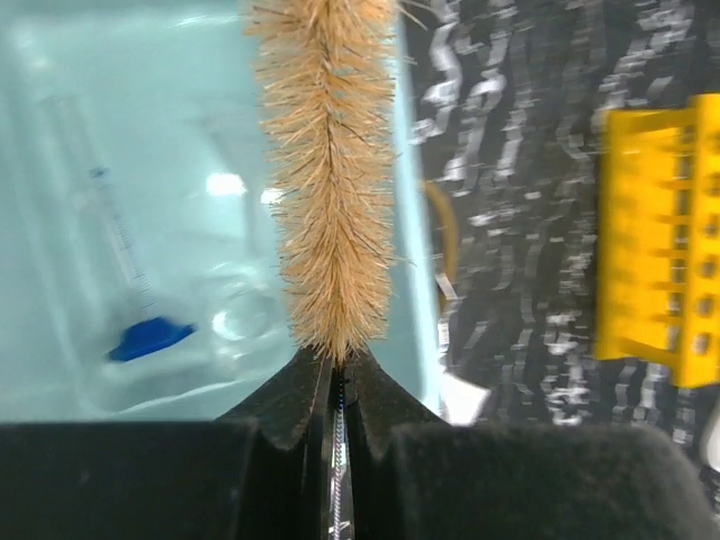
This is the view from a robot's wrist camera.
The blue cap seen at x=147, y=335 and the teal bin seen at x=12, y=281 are 0.094 metres apart.
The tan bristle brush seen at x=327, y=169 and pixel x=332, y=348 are 0.041 metres apart.
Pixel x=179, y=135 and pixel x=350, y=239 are 0.264 metres apart.
